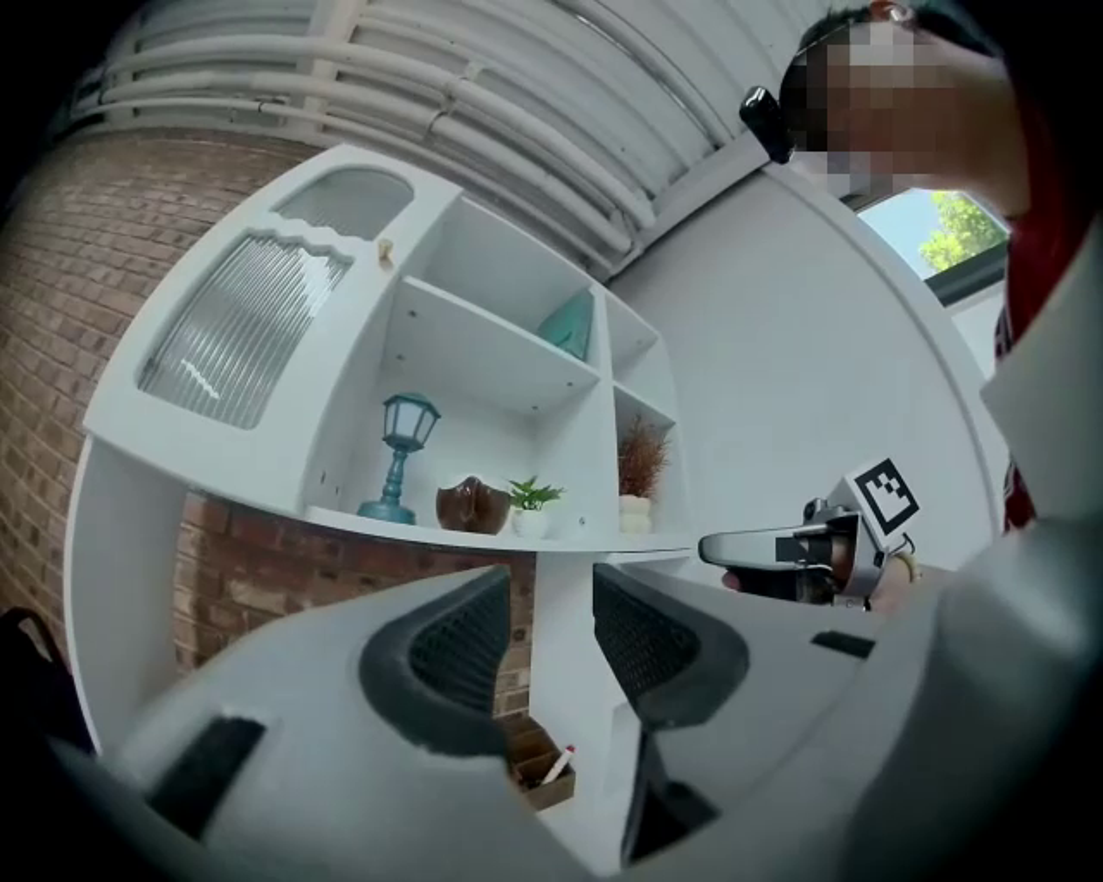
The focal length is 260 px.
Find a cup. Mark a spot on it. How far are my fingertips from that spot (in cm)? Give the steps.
Where the fingertips would meet: at (569, 557), depth: about 11.0 cm
Cup: at (471, 507), depth: about 29.7 cm
Ahead = object depth - fingertip depth = 29.7 - 11.0 = 18.7 cm
Right of the fingertips: about -10.3 cm
Down from the fingertips: about 2.9 cm
Distance = sqrt(ahead^2 + right^2 + down^2) = sqrt(18.7^2 + (-10.3)^2 + 2.9^2) = 21.5 cm
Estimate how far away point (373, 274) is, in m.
0.26
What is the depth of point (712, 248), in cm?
93.0
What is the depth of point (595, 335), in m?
0.56
